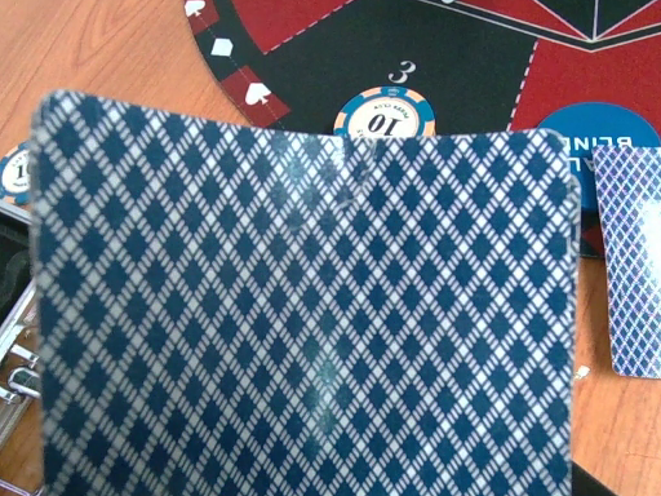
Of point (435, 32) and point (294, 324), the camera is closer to point (294, 324).
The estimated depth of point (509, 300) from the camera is 6 centimeters.
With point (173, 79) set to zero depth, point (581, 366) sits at -10 centimeters.
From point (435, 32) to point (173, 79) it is 14 centimeters.
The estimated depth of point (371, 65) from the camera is 24 centimeters.
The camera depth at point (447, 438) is 6 centimeters.
